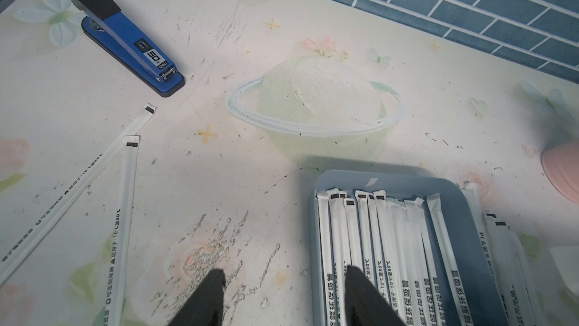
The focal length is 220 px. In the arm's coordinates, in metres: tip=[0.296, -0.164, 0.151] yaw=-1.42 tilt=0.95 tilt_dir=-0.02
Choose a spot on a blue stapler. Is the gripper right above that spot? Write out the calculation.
Blue stapler: pixel (107, 25)
Where the gripper would land: (250, 265)
Offset right in the picture: about -0.177 m
Offset up in the picture: about 0.223 m
Picture right, in the arm's axes = (cos(yaw), sin(yaw)) = (cos(-1.42), sin(-1.42)) = (0.150, -0.989)
Picture up, in the arm's axes = (-sin(yaw), cos(yaw)) = (0.989, 0.150)
Move = offset right * picture right + offset up * picture up = -0.177 * (0.150, -0.989) + 0.223 * (0.989, 0.150) = (0.194, 0.209) m
Goal = tip + move = (0.296, -0.164) + (0.194, 0.209) = (0.490, 0.045) m
Distance to move = sqrt(0.194^2 + 0.209^2) = 0.285 m
Lined up (within 0.02 m)? 0.285 >= 0.02, so no
